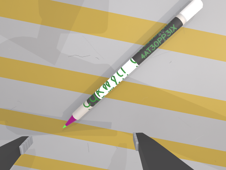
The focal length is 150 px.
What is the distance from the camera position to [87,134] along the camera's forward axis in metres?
0.14

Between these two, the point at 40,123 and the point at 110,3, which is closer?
the point at 110,3

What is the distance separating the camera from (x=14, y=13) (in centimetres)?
10.7

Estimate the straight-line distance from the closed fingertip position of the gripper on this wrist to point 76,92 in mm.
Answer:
37

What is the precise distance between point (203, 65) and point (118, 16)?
2.93 inches

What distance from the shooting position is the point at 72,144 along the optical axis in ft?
0.47

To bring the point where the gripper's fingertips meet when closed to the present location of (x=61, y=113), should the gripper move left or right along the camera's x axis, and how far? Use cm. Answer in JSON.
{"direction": "left", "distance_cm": 2.3}

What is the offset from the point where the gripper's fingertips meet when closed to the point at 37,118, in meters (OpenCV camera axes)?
(-0.046, -0.011, 0.019)

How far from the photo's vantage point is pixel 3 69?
0.398ft

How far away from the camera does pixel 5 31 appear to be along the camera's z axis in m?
0.11

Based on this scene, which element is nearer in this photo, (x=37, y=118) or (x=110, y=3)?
(x=110, y=3)

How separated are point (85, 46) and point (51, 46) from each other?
26mm

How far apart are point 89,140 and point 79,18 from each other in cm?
10.7

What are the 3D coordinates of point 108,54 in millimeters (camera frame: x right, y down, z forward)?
(-4, -24, 113)

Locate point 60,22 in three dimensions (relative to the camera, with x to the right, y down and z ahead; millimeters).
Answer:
(-39, -46, 108)

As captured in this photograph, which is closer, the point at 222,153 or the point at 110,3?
the point at 110,3

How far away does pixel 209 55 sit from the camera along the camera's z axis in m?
0.11

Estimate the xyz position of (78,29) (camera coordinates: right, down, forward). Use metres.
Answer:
(-0.025, -0.041, 0.109)

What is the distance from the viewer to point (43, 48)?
114mm

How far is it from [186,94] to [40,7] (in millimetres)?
130

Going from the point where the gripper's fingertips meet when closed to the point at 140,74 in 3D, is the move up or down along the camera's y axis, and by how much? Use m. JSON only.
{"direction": "up", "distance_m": 0.050}

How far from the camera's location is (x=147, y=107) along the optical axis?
126 millimetres

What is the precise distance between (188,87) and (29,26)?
132 mm

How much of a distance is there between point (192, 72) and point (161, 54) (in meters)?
0.03

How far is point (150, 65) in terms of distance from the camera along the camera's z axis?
114 mm
